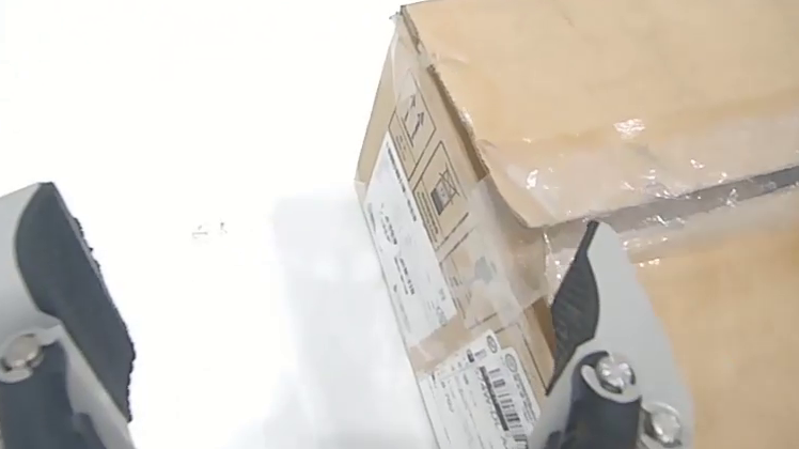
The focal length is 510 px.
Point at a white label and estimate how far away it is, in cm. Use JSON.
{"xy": [420, 296], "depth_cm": 27.6}
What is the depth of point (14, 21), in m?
0.40
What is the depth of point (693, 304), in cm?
17.4
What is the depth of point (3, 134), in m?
0.36
